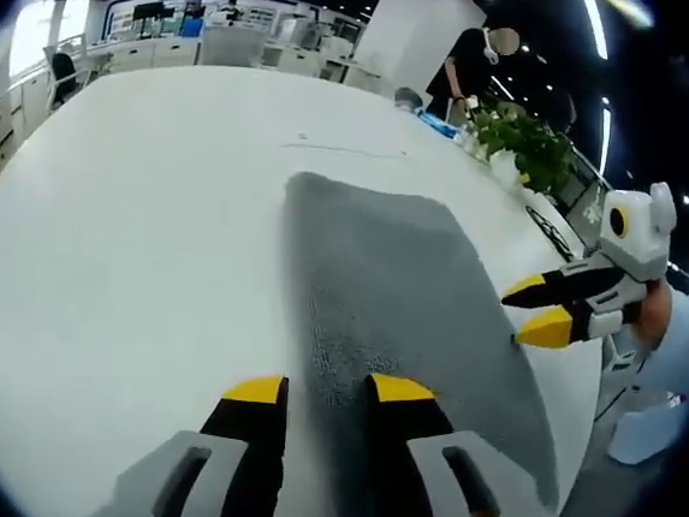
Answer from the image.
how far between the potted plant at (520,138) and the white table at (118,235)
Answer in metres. I'd say 0.909 metres.
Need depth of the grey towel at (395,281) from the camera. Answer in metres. Roughly 0.175 metres.
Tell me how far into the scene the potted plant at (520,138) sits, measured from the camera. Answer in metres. That's 0.584 metres.
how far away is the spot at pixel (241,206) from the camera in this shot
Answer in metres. Close to 0.197 metres.
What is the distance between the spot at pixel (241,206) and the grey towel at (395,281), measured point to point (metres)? Around 0.136 metres, point to point.
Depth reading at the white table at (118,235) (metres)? 0.132 metres.
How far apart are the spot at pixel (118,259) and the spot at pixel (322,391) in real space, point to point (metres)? I'd say 0.156 metres.
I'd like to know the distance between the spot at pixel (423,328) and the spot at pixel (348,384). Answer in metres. I'd say 0.065 metres.
